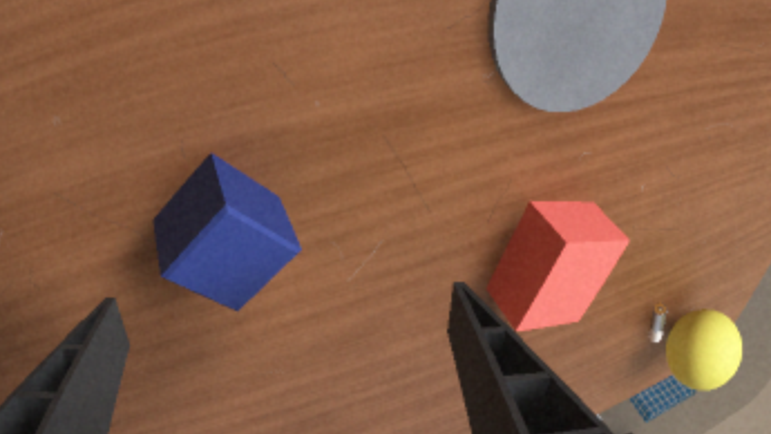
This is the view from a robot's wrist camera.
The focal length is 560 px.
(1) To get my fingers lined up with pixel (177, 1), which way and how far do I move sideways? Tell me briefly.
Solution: Close to 2.8 cm to the left.
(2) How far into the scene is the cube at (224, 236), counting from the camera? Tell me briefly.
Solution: Its depth is about 16.0 cm.
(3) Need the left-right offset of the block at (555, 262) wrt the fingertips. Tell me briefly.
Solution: Roughly 11.1 cm to the right for the block at (555, 262).
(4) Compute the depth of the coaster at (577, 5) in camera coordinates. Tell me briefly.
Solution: Roughly 17.4 cm.
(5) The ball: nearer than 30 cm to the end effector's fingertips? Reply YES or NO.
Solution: NO
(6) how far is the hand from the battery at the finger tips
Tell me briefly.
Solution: The gap is 34.6 cm.
